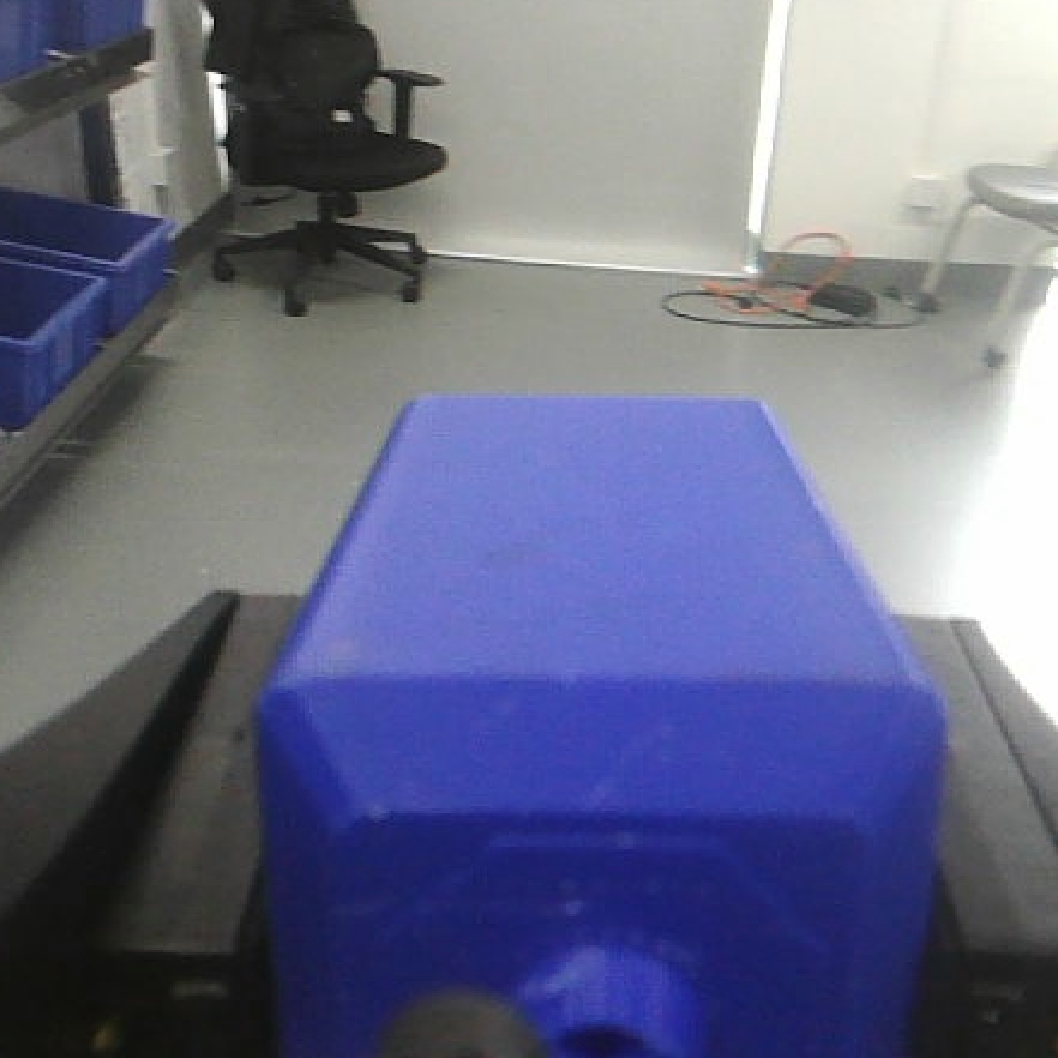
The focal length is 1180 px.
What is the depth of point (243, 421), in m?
2.60
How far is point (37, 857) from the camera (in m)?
0.07
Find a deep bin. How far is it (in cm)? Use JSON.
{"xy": [1, 303], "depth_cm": 219.5}
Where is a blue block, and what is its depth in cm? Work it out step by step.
Pixel: (603, 728)
Edges: (260, 728), (944, 728)
Size in pixels = 944 − 260 = 684 px
Actual size ≈ 4.3 cm
Depth = focal length × actual size / size in pixels = 1180 × 4.3 / 684 = 7.4 cm
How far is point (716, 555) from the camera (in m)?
0.09
